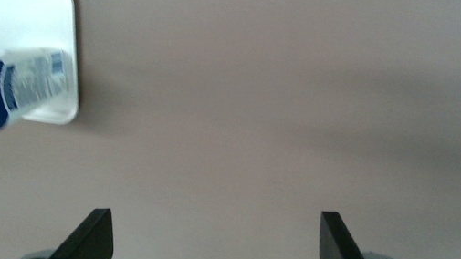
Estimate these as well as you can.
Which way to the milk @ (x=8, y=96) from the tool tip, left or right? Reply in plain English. In the photo, the milk @ (x=8, y=96) is found to the left of the gripper.
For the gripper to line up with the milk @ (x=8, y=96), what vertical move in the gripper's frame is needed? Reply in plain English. In the wrist camera image, the vertical offset of the milk @ (x=8, y=96) from the gripper's pointing line is 2.0 cm up.
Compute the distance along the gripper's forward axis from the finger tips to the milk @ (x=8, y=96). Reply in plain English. Moving straight along its axis, the tool tip reaches the level of the milk @ (x=8, y=96) after 29.6 cm.
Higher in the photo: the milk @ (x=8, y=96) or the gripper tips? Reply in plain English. The milk @ (x=8, y=96) is higher in the photo.
